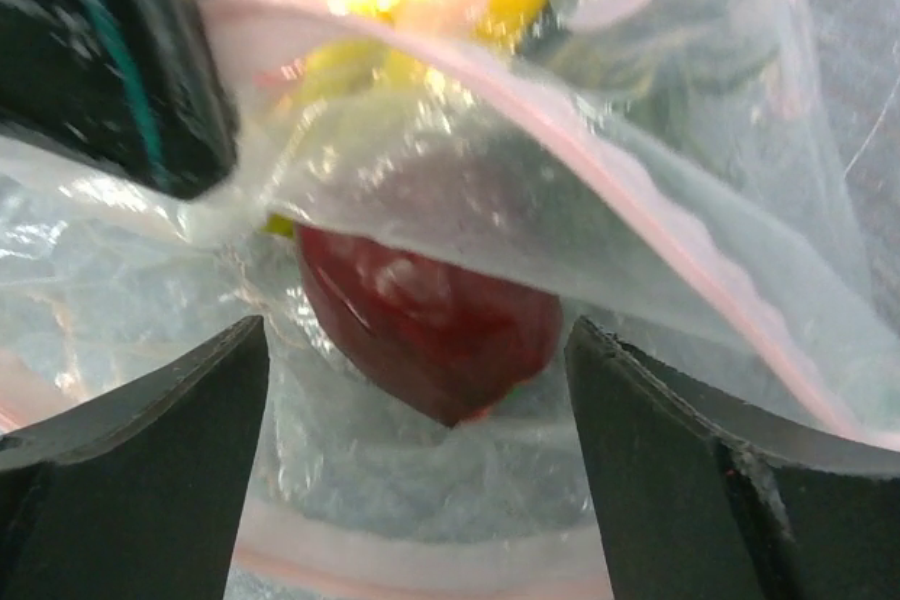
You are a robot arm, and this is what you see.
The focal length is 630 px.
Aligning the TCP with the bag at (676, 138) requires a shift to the right.
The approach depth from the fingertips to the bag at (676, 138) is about 12.0 centimeters.
